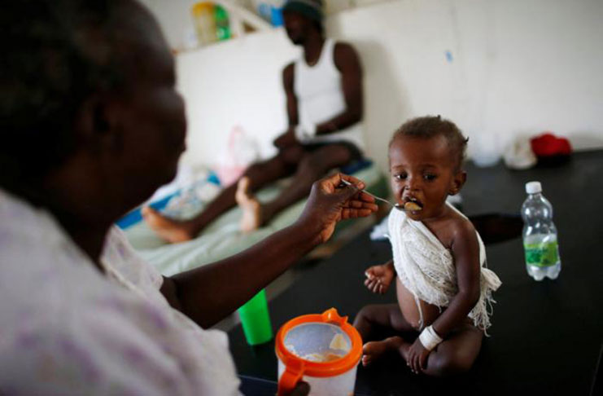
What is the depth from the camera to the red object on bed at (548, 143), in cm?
209.4
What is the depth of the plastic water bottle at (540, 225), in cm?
109.6
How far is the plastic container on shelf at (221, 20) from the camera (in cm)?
316.6
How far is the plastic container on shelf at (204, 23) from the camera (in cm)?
318.0
